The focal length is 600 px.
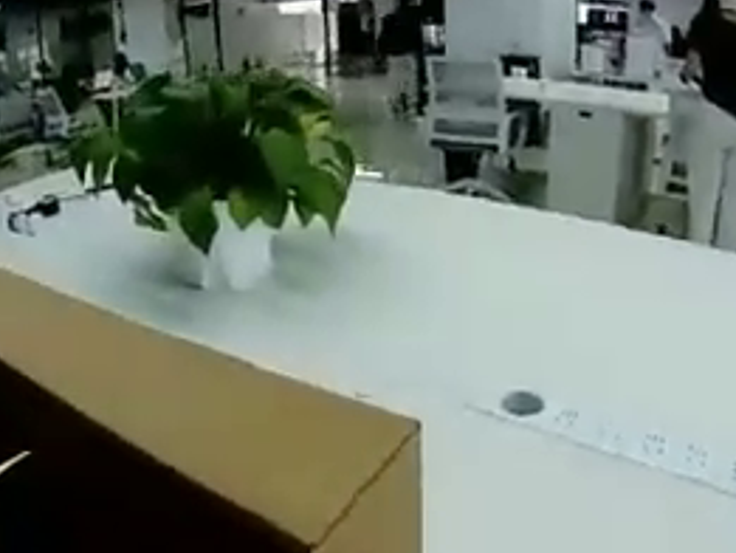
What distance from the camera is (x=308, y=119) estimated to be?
747mm

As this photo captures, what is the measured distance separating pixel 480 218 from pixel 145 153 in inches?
24.74

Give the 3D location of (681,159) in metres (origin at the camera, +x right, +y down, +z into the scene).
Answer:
(1.488, -0.580, 2.525)

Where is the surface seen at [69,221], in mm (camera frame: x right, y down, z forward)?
(-664, -132, 1207)

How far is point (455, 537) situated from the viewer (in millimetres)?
393

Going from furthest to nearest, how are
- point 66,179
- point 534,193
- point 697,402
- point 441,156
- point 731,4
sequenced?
point 441,156, point 534,193, point 731,4, point 66,179, point 697,402

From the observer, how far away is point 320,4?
576.2 cm

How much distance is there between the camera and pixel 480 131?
130.24 inches

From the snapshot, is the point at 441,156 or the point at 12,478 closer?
the point at 12,478

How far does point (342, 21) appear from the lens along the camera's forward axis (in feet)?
18.90

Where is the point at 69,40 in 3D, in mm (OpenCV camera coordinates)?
(-3079, -2511, 5301)

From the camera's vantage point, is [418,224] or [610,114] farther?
[610,114]

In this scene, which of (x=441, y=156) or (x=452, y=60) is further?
(x=441, y=156)

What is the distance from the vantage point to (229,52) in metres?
5.86

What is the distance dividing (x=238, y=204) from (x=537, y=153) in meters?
3.21

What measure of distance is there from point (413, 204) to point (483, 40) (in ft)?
14.80

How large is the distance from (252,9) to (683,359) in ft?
20.05

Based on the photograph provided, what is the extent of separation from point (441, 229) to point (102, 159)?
1.870 feet

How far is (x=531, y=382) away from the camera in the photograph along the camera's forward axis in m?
0.57

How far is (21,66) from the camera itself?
505.5 cm

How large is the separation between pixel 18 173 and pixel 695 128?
5.14m

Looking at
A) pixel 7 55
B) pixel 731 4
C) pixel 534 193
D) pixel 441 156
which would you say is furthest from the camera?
pixel 7 55

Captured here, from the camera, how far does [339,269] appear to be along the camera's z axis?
0.87m
